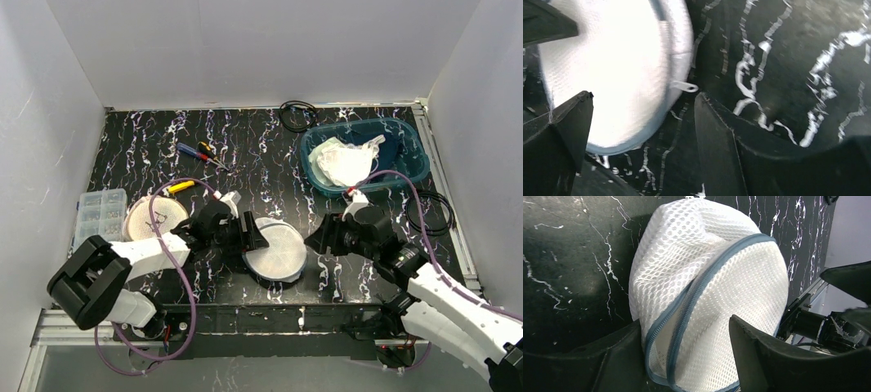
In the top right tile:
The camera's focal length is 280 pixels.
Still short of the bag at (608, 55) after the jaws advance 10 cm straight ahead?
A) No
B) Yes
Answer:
A
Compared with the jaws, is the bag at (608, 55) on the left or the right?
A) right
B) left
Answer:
B
